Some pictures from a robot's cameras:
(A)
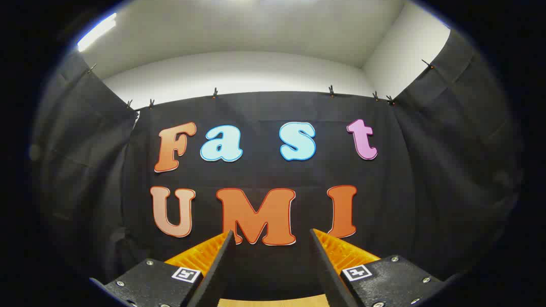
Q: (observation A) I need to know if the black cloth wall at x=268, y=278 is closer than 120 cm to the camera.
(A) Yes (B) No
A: (A)
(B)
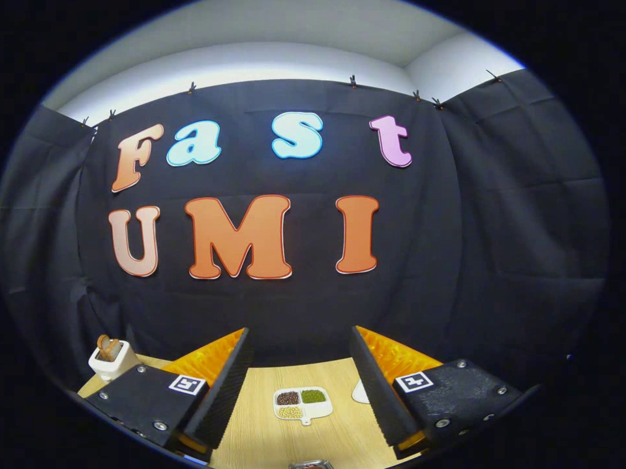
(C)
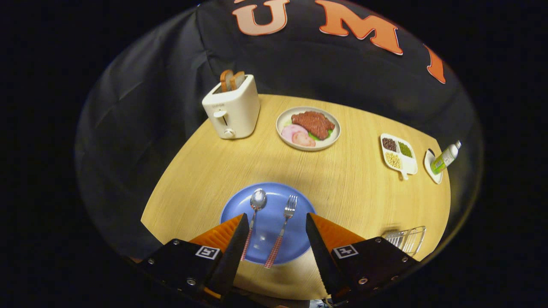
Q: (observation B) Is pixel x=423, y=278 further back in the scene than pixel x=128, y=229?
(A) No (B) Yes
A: (B)
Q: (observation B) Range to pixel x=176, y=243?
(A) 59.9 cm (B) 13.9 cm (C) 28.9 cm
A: (A)
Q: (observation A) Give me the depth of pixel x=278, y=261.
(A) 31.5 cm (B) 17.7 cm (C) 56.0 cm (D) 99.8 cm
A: (C)
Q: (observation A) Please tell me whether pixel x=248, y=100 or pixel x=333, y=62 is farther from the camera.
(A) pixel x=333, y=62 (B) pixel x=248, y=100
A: (A)
